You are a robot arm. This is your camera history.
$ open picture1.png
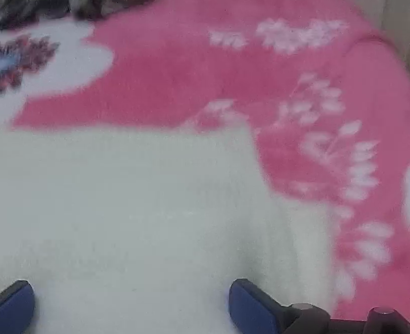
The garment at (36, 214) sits 17 cm from the camera.
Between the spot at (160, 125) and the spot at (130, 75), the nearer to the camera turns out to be the spot at (160, 125).
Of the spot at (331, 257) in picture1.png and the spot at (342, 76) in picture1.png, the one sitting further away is the spot at (342, 76) in picture1.png.
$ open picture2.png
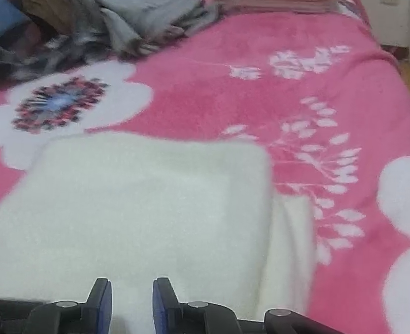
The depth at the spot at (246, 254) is 19 cm.
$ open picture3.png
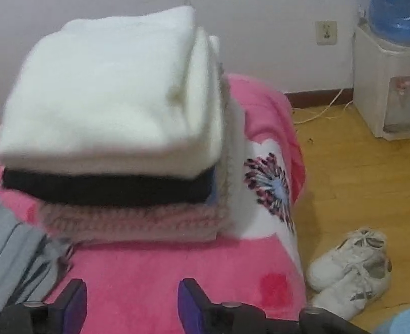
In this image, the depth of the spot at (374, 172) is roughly 122 cm.
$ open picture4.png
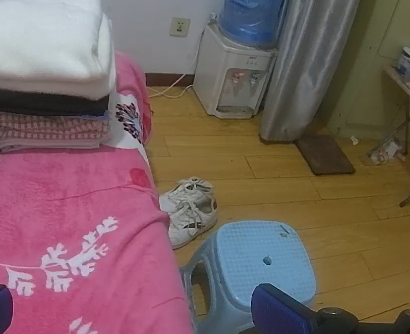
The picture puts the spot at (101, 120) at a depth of 61 cm.
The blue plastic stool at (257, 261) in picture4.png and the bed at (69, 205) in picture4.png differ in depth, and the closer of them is the bed.
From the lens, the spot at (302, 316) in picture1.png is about 9 cm away.
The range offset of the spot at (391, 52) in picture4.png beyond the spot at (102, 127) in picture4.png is 91 cm.
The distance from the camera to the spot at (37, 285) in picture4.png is 44 cm.
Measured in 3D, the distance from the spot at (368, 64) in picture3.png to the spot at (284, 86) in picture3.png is 36 cm.
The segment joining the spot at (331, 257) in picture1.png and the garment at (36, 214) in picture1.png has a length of 14 cm.
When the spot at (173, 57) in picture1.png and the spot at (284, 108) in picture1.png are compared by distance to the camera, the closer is the spot at (284, 108) in picture1.png.
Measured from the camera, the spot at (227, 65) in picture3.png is 143 cm away.
